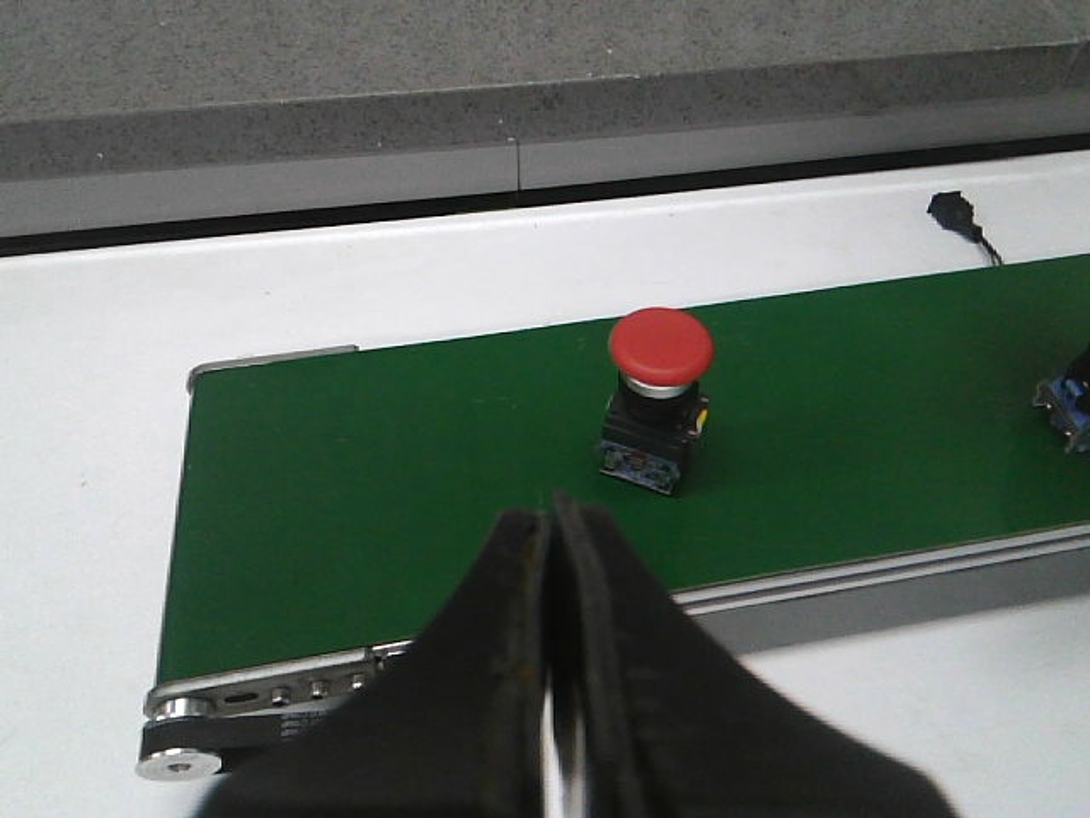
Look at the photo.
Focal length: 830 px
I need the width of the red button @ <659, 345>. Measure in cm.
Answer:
Around 3.6 centimetres
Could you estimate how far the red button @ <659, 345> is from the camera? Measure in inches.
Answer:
Around 11.6 inches
